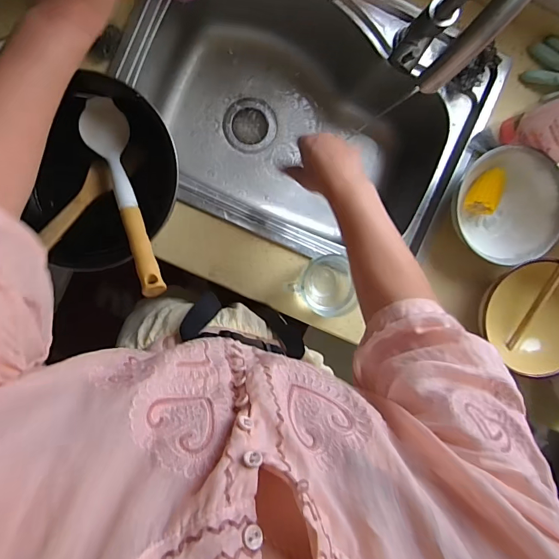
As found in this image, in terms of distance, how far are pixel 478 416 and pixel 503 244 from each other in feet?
1.418

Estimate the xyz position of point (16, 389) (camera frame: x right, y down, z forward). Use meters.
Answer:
(-0.147, 0.061, 0.204)

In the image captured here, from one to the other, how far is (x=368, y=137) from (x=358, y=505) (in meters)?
0.708

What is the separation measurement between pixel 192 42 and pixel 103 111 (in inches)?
12.47

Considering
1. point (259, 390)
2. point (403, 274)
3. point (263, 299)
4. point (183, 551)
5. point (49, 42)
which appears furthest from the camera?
point (263, 299)

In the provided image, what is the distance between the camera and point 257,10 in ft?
2.375

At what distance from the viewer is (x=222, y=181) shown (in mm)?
790

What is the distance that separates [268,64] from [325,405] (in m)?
0.721

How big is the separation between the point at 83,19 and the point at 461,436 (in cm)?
44.3

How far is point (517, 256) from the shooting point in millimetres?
641

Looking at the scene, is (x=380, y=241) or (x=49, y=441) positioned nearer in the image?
(x=49, y=441)

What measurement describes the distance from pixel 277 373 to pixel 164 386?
0.087 metres

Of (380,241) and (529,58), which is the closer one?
(380,241)

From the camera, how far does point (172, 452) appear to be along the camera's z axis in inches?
8.92

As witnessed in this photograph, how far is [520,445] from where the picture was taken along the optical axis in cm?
31.3

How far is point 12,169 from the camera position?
0.962 ft

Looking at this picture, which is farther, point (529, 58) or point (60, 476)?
point (529, 58)

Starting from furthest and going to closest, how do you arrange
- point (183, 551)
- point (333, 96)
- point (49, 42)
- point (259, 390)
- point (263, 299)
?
point (333, 96)
point (263, 299)
point (49, 42)
point (259, 390)
point (183, 551)

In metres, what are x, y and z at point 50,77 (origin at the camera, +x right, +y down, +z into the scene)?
(-0.198, -0.175, 0.313)

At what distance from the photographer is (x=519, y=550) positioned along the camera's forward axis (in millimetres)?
227

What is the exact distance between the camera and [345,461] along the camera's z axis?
0.860 ft

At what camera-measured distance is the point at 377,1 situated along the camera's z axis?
613 mm

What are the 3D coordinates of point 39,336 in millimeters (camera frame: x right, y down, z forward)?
(-196, 47, 300)
